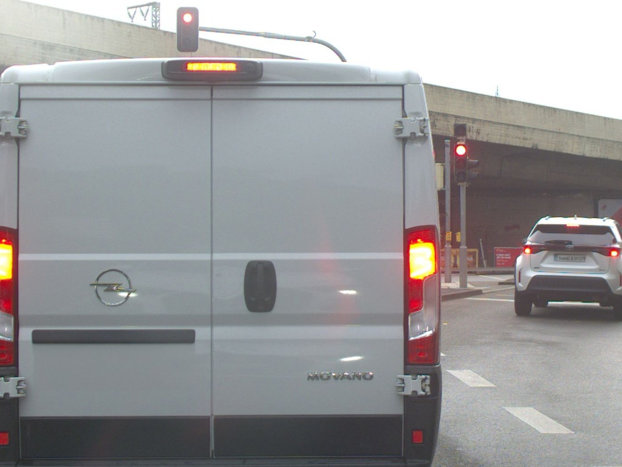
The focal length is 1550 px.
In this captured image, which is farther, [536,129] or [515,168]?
[515,168]

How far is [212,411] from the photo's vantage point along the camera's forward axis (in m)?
6.65

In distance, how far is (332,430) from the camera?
260 inches

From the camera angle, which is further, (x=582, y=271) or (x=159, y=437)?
(x=582, y=271)

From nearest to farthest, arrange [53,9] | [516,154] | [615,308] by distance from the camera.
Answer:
[615,308] → [53,9] → [516,154]

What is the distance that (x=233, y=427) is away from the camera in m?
6.65

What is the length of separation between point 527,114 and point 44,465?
176 ft

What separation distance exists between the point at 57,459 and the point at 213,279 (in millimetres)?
1011

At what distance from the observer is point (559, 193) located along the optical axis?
72164 mm

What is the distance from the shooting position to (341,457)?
6704 millimetres

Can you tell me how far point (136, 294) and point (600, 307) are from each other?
67.7 ft

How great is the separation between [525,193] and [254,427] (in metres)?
66.5

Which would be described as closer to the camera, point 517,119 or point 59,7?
point 59,7

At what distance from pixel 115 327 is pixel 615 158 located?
62.5 metres

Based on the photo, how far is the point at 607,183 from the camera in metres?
69.7

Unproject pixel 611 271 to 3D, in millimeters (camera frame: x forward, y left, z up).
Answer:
(23351, -4542, -571)

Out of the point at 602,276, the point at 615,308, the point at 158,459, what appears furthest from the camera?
the point at 615,308

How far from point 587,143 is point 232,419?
57.3 m

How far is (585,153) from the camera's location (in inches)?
2562

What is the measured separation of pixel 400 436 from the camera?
6.66m

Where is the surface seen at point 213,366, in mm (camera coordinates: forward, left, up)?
(6682, 422, -573)

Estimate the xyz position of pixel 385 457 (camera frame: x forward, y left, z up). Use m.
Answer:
(6.67, -0.32, -0.96)

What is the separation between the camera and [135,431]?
21.7 ft
